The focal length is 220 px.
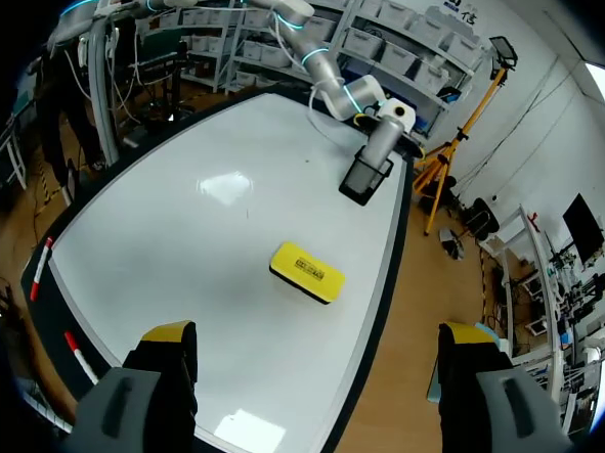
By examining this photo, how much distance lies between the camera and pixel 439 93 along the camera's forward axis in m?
1.332

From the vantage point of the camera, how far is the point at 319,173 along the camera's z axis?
493 mm

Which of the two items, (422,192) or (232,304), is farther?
(422,192)

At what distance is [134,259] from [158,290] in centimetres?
7.3

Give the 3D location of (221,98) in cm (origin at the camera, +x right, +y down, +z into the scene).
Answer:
(-102.6, -158.2, 220.5)

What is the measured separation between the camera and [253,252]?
1.098 ft

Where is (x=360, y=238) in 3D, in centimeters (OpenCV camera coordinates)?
(11.3, 2.4, 40.8)

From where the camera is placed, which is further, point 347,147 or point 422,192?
point 422,192

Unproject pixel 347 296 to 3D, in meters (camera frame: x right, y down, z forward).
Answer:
(0.072, 0.112, 0.329)

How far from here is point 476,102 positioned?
1398 mm

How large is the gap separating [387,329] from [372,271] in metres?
0.985

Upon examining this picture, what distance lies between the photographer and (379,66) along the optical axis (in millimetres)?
1393

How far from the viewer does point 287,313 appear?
291 mm

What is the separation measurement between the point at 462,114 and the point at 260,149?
2294 mm

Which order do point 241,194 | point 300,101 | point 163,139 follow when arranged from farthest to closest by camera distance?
point 300,101, point 163,139, point 241,194

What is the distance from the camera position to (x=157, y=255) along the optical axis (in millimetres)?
284

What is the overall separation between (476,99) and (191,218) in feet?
8.445

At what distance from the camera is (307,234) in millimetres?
382

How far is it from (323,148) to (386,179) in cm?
19.4

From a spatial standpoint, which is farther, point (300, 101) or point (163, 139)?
point (300, 101)

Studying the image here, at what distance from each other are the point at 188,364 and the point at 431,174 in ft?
6.824

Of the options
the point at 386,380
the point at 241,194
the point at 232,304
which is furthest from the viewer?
the point at 386,380

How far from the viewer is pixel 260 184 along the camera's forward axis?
0.424 m
